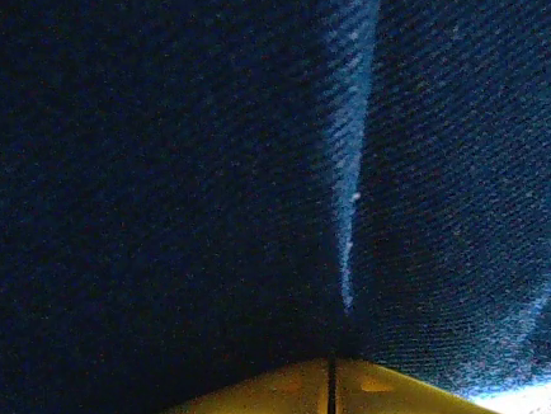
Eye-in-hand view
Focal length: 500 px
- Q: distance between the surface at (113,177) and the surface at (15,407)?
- The surface at (113,177) and the surface at (15,407) sit about 42 mm from each other.
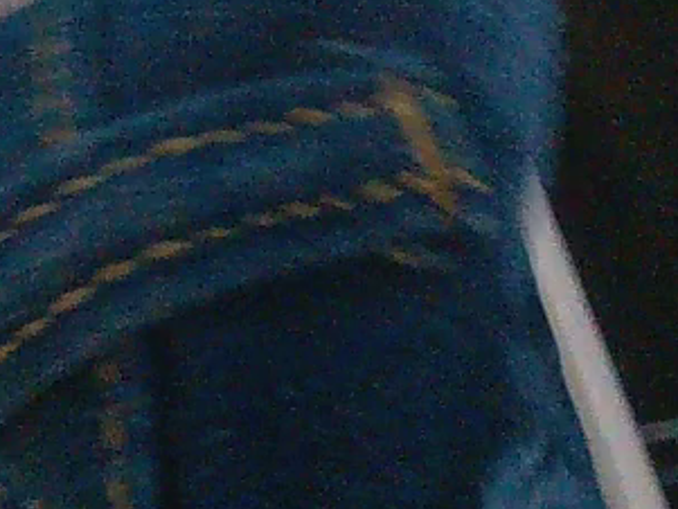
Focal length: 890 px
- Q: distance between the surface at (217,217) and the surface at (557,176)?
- The surface at (217,217) and the surface at (557,176) sit about 368 mm from each other.
